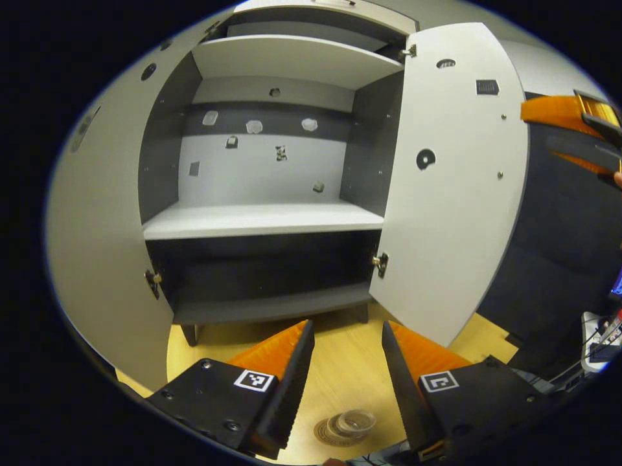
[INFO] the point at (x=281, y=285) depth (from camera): 0.44 m
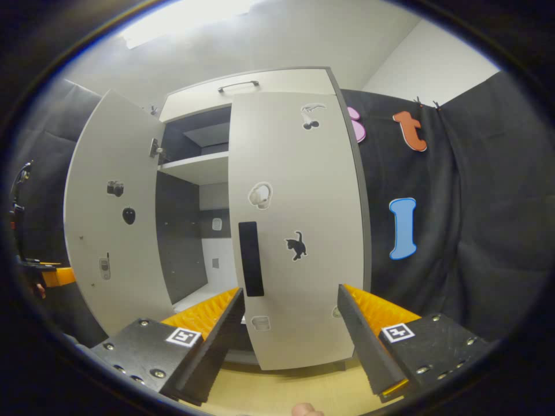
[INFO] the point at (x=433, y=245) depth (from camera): 0.69 m
